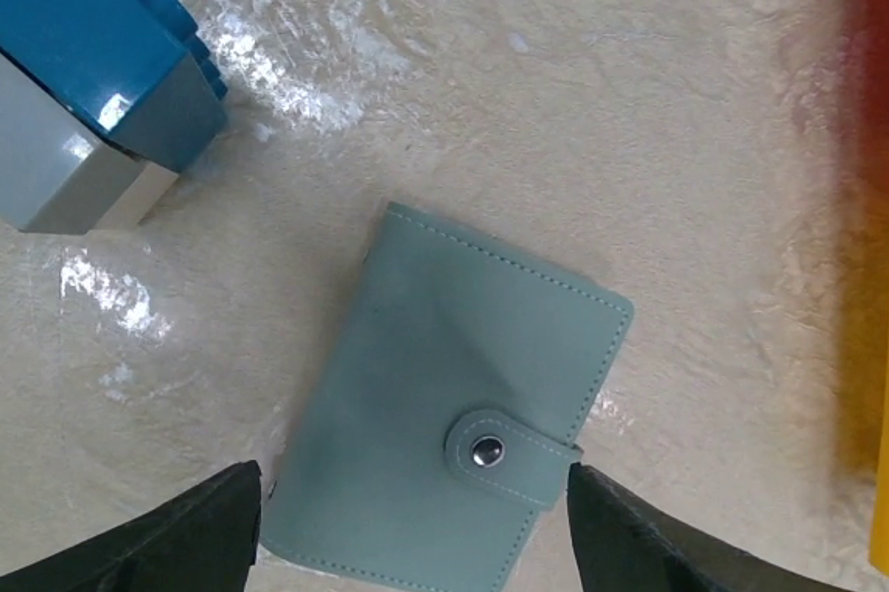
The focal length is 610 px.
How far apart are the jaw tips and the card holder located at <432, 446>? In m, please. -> 0.020 m
